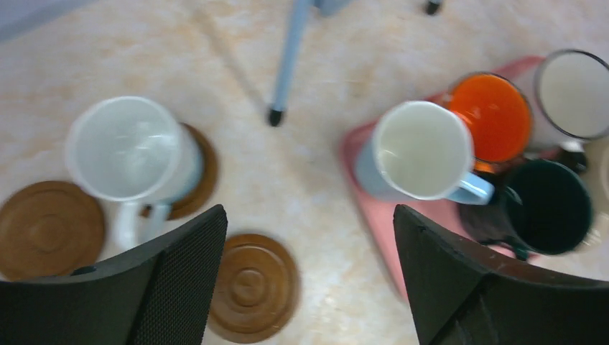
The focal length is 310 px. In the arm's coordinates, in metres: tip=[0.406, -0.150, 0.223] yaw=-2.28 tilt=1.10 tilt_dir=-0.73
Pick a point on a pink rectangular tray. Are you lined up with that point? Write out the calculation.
Pink rectangular tray: at (438, 210)
Spot straight below the gripper: (301, 230)
Gap right in the picture ~ 0.157 m
Gap up in the picture ~ 0.024 m
Picture right, in the arm's axes = (cos(yaw), sin(yaw)) = (cos(-2.28), sin(-2.28)) = (-0.651, -0.759)
Picture up, in the arm's axes = (-sin(yaw), cos(yaw)) = (0.759, -0.651)
Move = gap right * picture right + gap up * picture up = 0.157 * (-0.651, -0.759) + 0.024 * (0.759, -0.651) = (-0.084, -0.135) m
Goal = tip + move = (0.406, -0.150) + (-0.084, -0.135) = (0.322, -0.285) m
Length of the move = sqrt((-0.084)**2 + (-0.135)**2) = 0.159 m
Lined up (within 0.02 m)? 0.159 >= 0.02, so no
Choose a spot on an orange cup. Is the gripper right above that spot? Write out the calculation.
Orange cup: at (489, 103)
Spot straight below the gripper: (301, 230)
Gap right in the picture ~ 0.184 m
Gap up in the picture ~ 0.122 m
Picture right, in the arm's axes = (cos(yaw), sin(yaw)) = (cos(-2.28), sin(-2.28)) = (-0.651, -0.759)
Picture up, in the arm's axes = (-sin(yaw), cos(yaw)) = (0.759, -0.651)
Move = gap right * picture right + gap up * picture up = 0.184 * (-0.651, -0.759) + 0.122 * (0.759, -0.651) = (-0.027, -0.219) m
Goal = tip + move = (0.406, -0.150) + (-0.027, -0.219) = (0.379, -0.369) m
Length of the move = sqrt((-0.027)**2 + (-0.219)**2) = 0.221 m
Lined up (within 0.02 m)? 0.221 >= 0.02, so no
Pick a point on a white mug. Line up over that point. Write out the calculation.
White mug: at (133, 159)
Spot straight below the gripper: (301, 230)
Gap right in the picture ~ -0.177 m
Gap up in the picture ~ 0.070 m
Picture right, in the arm's axes = (cos(yaw), sin(yaw)) = (cos(-2.28), sin(-2.28)) = (-0.651, -0.759)
Picture up, in the arm's axes = (-sin(yaw), cos(yaw)) = (0.759, -0.651)
Move = gap right * picture right + gap up * picture up = -0.177 * (-0.651, -0.759) + 0.070 * (0.759, -0.651) = (0.168, 0.089) m
Goal = tip + move = (0.406, -0.150) + (0.168, 0.089) = (0.574, -0.061) m
Length of the move = sqrt(0.168**2 + 0.089**2) = 0.190 m
Lined up before moving (within 0.02 m)? 0.190 >= 0.02, so no
